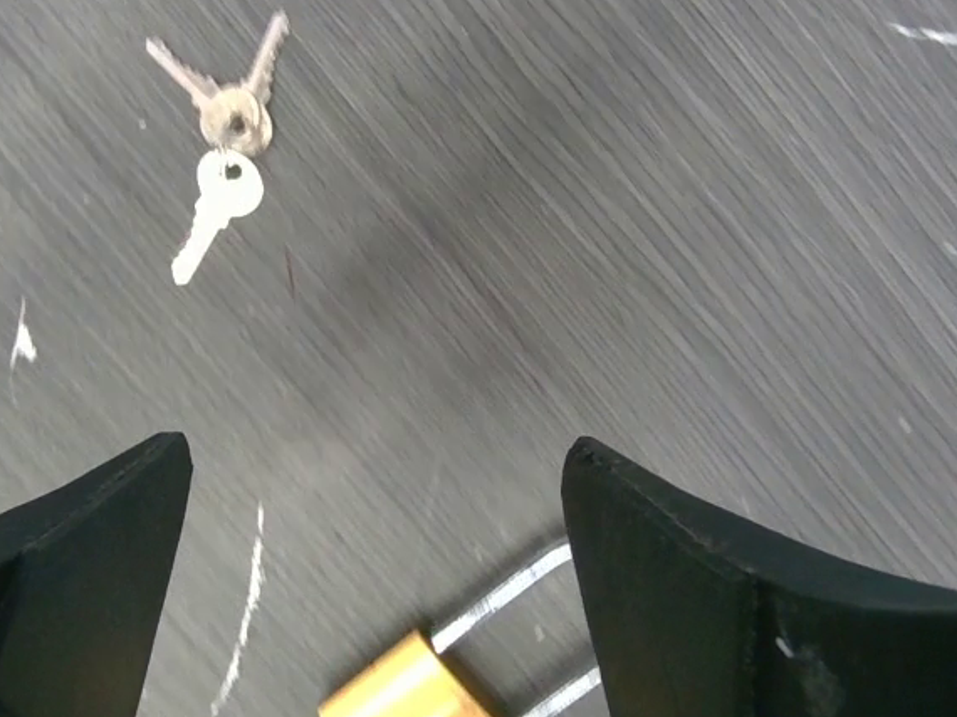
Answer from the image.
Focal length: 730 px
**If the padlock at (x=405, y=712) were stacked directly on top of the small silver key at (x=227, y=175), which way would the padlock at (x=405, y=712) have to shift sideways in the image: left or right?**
Left.

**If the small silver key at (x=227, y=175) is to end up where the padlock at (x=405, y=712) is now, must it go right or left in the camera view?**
Right.

